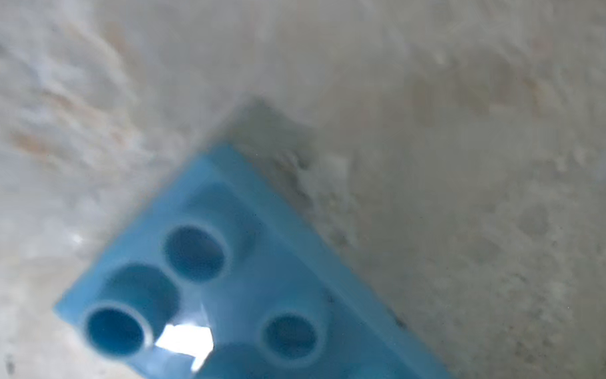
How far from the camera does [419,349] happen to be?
0.07 meters

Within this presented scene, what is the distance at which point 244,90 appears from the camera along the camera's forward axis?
70mm

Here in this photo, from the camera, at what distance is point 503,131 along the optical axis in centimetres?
6.4

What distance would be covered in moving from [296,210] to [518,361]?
0.05m

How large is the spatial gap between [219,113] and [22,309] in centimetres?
4.5

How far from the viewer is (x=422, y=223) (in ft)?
0.23

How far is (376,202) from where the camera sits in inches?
2.77

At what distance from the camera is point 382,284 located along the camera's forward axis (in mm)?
74

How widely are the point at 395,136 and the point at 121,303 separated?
0.139 ft

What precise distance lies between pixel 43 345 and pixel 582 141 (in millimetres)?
93

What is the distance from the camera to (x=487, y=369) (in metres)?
0.07

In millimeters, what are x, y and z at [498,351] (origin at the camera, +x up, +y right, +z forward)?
(-27, 35, 74)

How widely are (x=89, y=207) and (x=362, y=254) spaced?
0.133 feet

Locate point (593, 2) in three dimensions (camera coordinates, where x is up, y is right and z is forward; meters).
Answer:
(0.024, 0.039, 0.058)

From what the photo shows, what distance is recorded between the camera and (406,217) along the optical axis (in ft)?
0.23

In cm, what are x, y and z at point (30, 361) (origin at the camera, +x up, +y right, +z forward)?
(-2.8, -4.4, 8.9)

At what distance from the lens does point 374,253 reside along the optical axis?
73 millimetres

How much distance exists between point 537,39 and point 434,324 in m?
0.04
